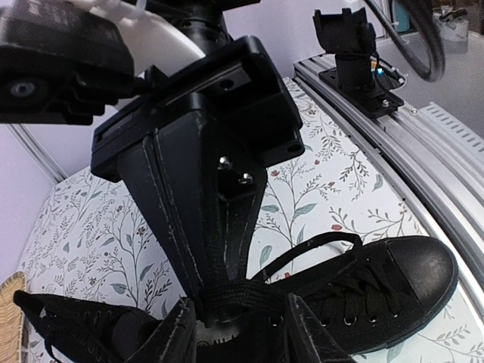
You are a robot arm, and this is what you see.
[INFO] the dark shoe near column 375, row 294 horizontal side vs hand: right
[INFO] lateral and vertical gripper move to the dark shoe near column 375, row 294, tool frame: right 9 cm and down 4 cm
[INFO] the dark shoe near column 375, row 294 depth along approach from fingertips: 3 cm
